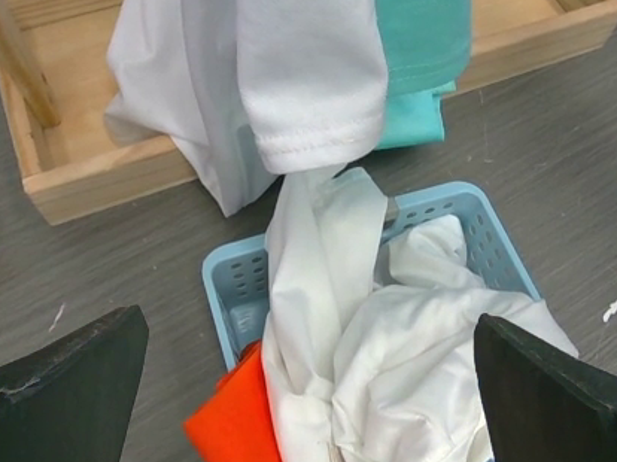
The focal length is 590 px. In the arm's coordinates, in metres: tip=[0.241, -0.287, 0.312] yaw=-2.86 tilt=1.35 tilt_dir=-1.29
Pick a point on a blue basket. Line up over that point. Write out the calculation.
Blue basket: pixel (236, 266)
Spot straight below the gripper: (294, 445)
Offset right in the picture ≈ -0.043 m
Offset up in the picture ≈ 0.123 m
Picture right, in the arm's axes = (cos(yaw), sin(yaw)) = (cos(-2.86), sin(-2.86)) = (-0.961, -0.278)
Picture up, in the arm's axes = (-sin(yaw), cos(yaw)) = (0.278, -0.961)
Move = offset right × picture right + offset up × picture up = -0.043 × (-0.961, -0.278) + 0.123 × (0.278, -0.961) = (0.076, -0.106) m
Target = tip + move = (0.241, -0.287) + (0.076, -0.106) = (0.317, -0.393) m
Length of the move = √(0.076² + (-0.106)²) = 0.130 m
Lined up already (within 0.02 m)? 0.130 ≥ 0.02, so no
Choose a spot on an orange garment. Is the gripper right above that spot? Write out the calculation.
Orange garment: pixel (233, 434)
Spot straight below the gripper: (294, 445)
Offset right in the picture ≈ -0.033 m
Offset up in the picture ≈ 0.004 m
Picture right, in the arm's axes = (cos(yaw), sin(yaw)) = (cos(-2.86), sin(-2.86)) = (-0.961, -0.278)
Picture up, in the arm's axes = (-sin(yaw), cos(yaw)) = (0.278, -0.961)
Move = offset right × picture right + offset up × picture up = -0.033 × (-0.961, -0.278) + 0.004 × (0.278, -0.961) = (0.033, 0.005) m
Target = tip + move = (0.241, -0.287) + (0.033, 0.005) = (0.274, -0.282) m
Length of the move = √(0.033² + 0.005²) = 0.033 m
Lined up (within 0.02 m)? 0.033 ≥ 0.02, so no
